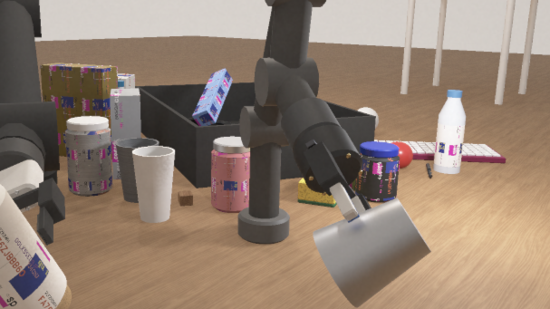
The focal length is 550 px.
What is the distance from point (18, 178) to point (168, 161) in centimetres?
27.3

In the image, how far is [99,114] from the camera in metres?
1.192

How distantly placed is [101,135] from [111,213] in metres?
0.150

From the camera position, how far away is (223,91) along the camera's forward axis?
1.387 meters

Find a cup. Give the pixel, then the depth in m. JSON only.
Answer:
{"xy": [154, 181], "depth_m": 0.857}

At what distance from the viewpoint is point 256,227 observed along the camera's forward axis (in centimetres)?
80.8

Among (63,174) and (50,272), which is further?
(63,174)

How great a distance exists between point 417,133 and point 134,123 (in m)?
0.868

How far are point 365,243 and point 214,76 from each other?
3.294 feet

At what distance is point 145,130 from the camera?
146.2 cm

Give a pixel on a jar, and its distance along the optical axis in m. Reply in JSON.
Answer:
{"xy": [378, 171], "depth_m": 0.996}

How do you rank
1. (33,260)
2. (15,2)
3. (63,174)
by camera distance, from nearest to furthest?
(33,260) → (15,2) → (63,174)

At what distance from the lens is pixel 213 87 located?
1.372 m

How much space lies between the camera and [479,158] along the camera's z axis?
1.314 metres

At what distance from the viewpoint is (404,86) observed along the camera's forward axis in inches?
93.63

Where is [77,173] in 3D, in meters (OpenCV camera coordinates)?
(-0.356, 0.034, 0.974)

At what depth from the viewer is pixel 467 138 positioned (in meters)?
1.571

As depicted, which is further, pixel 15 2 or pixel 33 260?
pixel 15 2

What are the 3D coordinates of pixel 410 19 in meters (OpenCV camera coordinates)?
(0.556, -0.558, 2.309)
